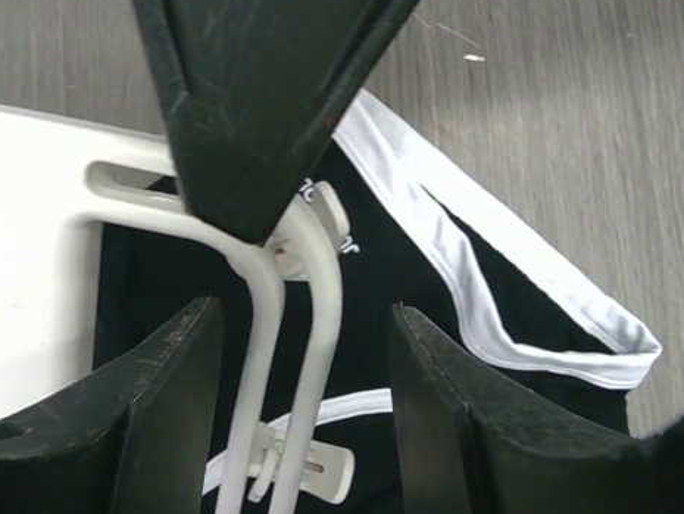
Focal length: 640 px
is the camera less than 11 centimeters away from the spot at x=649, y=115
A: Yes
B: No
B: No
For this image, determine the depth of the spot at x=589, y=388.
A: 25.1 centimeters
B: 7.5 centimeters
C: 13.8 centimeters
A: 25.1 centimeters
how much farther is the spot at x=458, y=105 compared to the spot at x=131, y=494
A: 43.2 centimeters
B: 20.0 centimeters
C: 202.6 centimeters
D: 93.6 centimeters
B: 20.0 centimeters
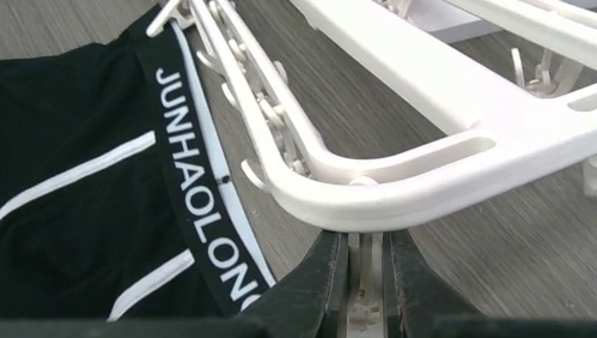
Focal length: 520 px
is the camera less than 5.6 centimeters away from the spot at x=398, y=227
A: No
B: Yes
A: No
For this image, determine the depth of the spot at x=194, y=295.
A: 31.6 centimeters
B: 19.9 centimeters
A: 31.6 centimeters
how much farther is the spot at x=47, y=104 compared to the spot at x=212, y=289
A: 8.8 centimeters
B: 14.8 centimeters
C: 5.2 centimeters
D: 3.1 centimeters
A: 8.8 centimeters
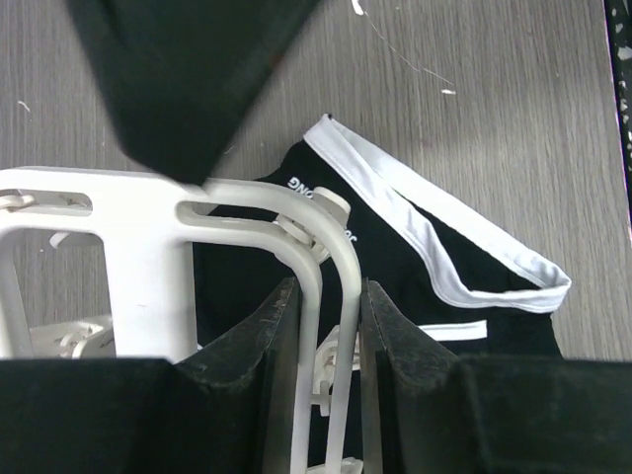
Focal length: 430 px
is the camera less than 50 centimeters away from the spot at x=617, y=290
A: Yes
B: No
A: Yes
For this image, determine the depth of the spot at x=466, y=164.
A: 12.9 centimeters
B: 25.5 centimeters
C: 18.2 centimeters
B: 25.5 centimeters
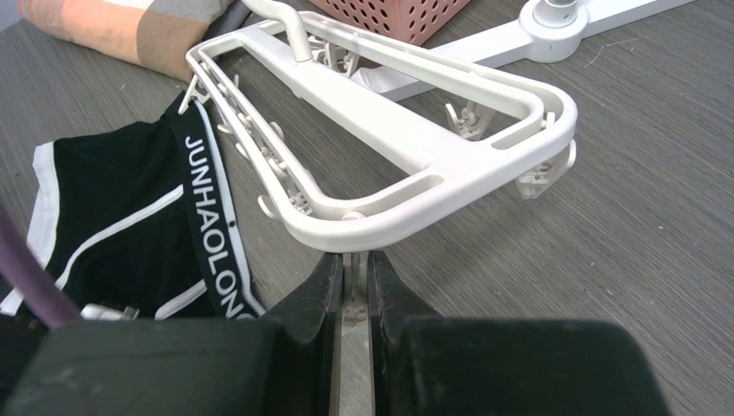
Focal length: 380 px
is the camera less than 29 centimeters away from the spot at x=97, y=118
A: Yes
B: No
B: No
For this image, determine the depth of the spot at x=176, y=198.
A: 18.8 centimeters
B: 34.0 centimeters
B: 34.0 centimeters
